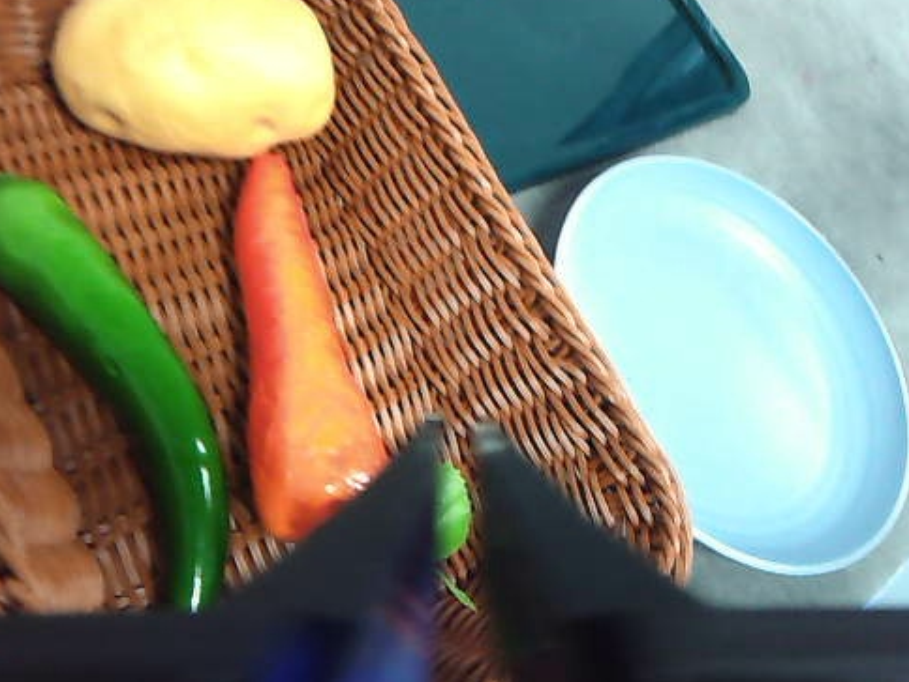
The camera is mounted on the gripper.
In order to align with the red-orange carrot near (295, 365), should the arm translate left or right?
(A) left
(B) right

A

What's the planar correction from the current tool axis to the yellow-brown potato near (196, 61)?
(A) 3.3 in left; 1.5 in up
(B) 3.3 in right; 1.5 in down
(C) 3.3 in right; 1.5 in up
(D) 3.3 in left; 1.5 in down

A

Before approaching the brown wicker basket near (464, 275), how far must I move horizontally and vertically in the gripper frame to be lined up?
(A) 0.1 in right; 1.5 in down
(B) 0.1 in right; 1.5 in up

A

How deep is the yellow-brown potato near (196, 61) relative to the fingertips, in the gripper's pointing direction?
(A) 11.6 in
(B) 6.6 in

B

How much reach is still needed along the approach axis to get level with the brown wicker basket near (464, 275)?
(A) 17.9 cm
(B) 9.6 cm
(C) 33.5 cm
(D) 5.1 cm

A

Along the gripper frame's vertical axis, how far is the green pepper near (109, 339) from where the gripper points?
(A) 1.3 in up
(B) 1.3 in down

B

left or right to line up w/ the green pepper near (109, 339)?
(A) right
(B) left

B

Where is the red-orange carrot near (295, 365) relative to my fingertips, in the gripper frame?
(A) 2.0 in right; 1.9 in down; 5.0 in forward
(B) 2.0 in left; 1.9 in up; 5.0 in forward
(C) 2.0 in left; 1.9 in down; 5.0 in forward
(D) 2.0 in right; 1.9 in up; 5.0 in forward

C

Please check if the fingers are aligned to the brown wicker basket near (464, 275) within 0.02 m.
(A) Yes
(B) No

B

